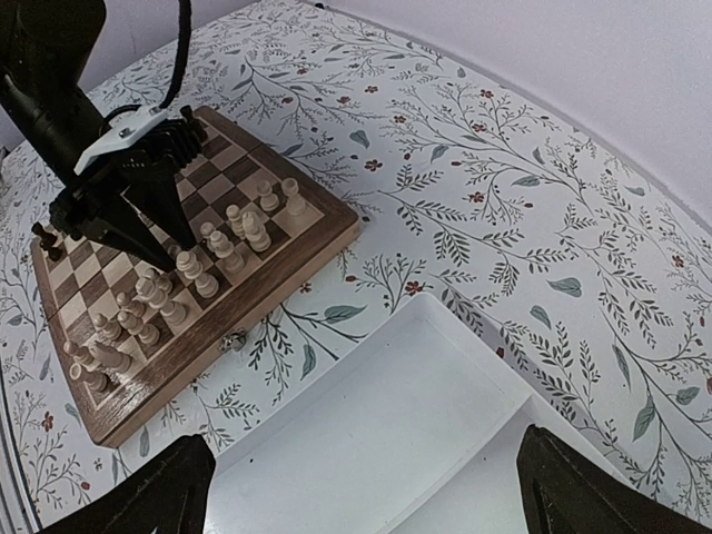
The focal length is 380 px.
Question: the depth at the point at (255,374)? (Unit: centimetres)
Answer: Somewhere near 27 cm.

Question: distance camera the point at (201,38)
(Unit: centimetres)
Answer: Roughly 62 cm.

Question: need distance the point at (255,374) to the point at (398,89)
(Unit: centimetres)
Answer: Roughly 37 cm in a straight line.

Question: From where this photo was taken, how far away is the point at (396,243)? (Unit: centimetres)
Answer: 32 cm from the camera.

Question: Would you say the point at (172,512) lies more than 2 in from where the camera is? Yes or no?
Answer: Yes.

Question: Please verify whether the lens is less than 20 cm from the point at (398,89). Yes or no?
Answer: No.

